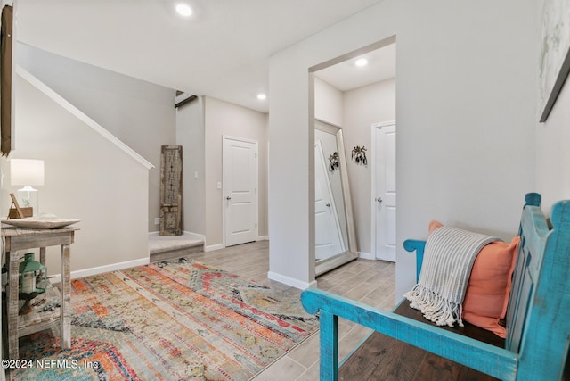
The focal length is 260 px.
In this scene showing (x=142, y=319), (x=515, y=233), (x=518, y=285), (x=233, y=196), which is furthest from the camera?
(x=233, y=196)

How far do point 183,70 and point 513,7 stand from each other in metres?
3.45

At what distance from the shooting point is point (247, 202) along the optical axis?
524cm

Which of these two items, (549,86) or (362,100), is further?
(362,100)

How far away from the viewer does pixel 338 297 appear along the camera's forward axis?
798 millimetres

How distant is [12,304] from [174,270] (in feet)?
6.40

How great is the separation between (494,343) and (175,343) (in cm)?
191

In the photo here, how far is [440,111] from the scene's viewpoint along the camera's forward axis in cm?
182

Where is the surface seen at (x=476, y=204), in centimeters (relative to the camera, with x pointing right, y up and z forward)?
(125, -9, 168)

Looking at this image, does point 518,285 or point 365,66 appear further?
point 365,66

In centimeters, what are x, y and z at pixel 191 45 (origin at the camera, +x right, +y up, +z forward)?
(-106, 163, 291)

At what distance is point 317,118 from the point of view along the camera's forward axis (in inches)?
145

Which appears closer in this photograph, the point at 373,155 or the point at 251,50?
the point at 251,50

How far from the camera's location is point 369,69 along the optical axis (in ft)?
11.2

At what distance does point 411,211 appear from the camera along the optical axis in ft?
6.40

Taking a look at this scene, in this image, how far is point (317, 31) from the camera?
8.57ft

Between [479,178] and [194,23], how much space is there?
278cm

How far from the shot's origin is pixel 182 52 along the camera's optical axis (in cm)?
306

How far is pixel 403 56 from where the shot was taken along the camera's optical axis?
1.99 m

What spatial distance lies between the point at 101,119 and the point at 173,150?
1298 mm

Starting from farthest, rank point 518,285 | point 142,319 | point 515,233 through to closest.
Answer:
point 142,319 → point 515,233 → point 518,285

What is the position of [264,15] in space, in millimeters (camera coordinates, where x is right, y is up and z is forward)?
(-194, 1614, 2387)

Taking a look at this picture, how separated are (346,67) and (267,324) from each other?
3.14 metres
